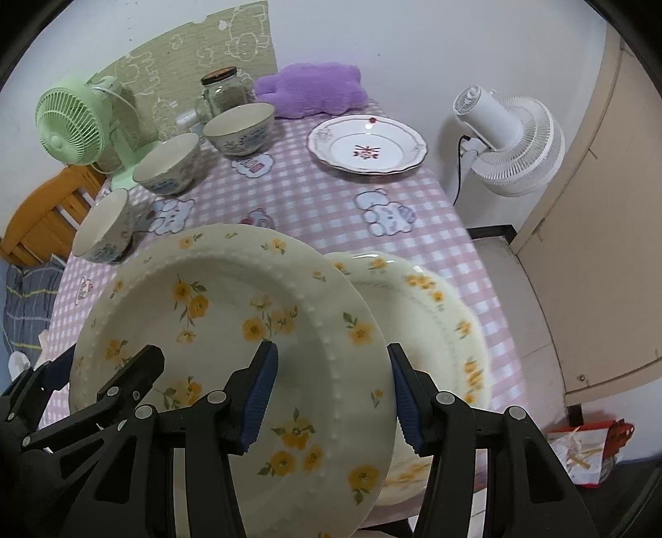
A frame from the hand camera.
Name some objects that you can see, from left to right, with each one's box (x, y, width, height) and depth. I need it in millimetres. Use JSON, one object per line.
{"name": "floral ceramic bowl", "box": [133, 132, 67, 63], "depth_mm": 276}
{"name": "glass jar", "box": [195, 66, 52, 58], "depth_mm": 342}
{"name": "floral ceramic bowl", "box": [203, 103, 72, 53], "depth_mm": 314}
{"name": "purple plush toy", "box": [254, 62, 114, 57], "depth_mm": 382}
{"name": "white plate with red rim", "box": [307, 115, 120, 60], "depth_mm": 363}
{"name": "white fan", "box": [453, 86, 112, 111], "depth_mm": 385}

